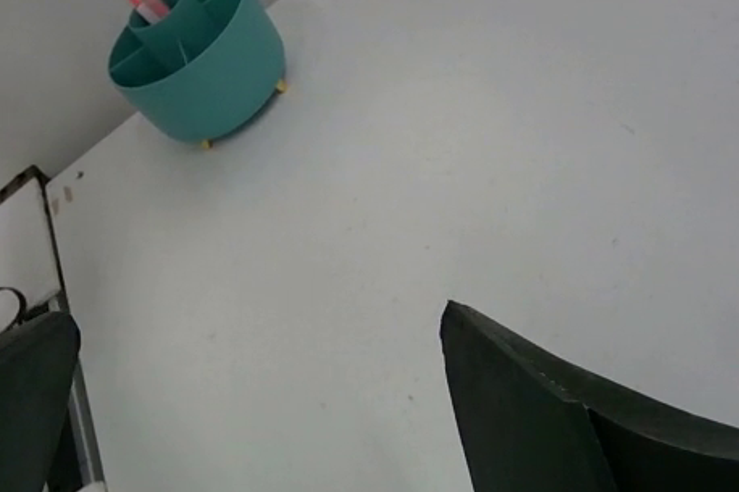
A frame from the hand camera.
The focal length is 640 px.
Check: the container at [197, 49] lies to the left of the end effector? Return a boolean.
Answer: True
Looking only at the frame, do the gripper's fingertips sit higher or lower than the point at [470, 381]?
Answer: Higher.
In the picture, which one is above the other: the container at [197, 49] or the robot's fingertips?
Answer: The container at [197, 49].
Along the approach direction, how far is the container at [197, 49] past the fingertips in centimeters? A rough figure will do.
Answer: 40 cm.
